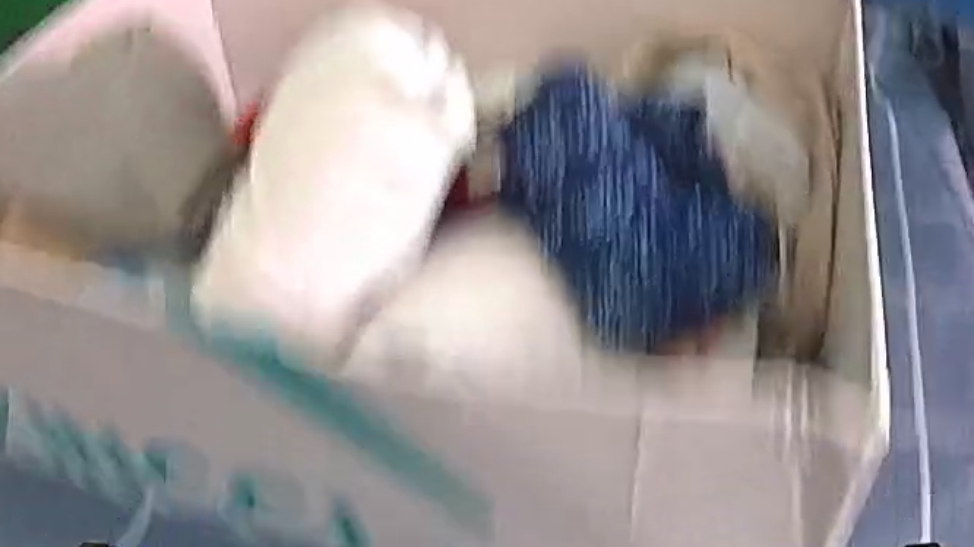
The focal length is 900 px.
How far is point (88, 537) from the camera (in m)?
0.266
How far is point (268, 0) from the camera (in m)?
0.386
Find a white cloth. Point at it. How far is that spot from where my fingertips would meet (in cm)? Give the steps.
Where the fingertips would meet: pixel (518, 542), depth ≈ 12.9 cm
White cloth: pixel (364, 130), depth ≈ 20.8 cm
Ahead = object depth - fingertip depth = 20.8 - 12.9 = 7.9 cm
Right of the fingertips ≈ -3.6 cm
Down from the fingertips ≈ -7.5 cm
Distance = √(ahead² + right² + down²) = √(7.9² + (-3.6)² + (-7.5)²) = 11.5 cm
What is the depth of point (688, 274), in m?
0.218
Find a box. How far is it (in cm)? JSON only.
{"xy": [680, 500], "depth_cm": 19.0}
